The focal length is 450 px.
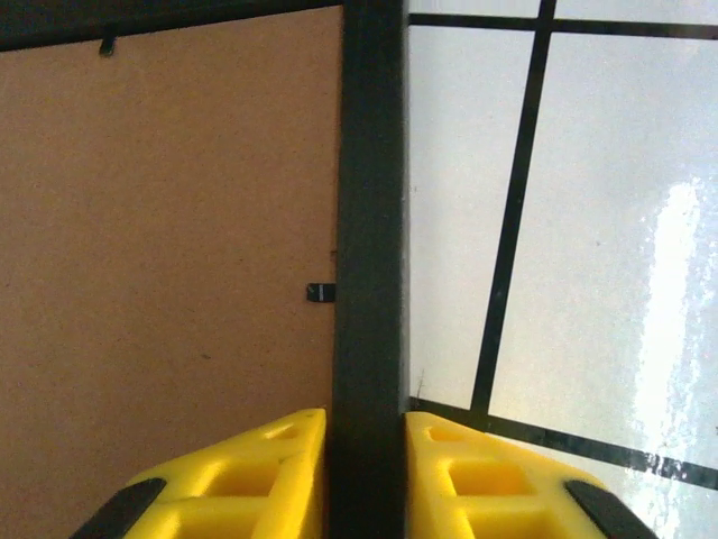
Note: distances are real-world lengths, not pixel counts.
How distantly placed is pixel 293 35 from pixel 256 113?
2.5 cm

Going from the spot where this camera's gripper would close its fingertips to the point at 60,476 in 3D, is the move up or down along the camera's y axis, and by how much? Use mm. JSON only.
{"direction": "down", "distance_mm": 20}

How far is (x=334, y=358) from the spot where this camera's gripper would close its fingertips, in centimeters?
1.7

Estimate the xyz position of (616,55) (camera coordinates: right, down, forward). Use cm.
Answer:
(6.3, -5.3, 10.7)

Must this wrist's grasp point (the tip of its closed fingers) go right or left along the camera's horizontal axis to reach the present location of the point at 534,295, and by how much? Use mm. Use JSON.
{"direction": "right", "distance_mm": 39}

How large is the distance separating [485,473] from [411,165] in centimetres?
7.3

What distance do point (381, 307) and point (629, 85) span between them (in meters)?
0.080

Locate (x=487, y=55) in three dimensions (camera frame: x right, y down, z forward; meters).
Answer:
(0.034, -0.056, 0.114)

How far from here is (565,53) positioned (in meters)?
0.110

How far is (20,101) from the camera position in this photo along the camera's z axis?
0.469 ft

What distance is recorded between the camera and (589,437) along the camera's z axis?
3.73 inches

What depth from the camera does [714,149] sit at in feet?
0.326

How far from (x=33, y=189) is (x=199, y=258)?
0.212 ft

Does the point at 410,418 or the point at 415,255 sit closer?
the point at 410,418

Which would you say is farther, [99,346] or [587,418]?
[99,346]

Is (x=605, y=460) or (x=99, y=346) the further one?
(x=99, y=346)

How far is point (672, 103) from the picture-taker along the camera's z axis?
103mm

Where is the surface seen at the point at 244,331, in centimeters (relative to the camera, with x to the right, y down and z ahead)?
(-2.9, 1.5, 11.2)

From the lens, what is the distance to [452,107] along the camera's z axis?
0.114m

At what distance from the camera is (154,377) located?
0.381ft

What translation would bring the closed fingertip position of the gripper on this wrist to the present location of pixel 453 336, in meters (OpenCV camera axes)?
(0.021, -0.019, 0.010)

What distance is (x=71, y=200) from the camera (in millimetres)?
132

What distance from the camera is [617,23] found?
110mm

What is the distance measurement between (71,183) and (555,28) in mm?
144

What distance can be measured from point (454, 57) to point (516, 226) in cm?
4.8
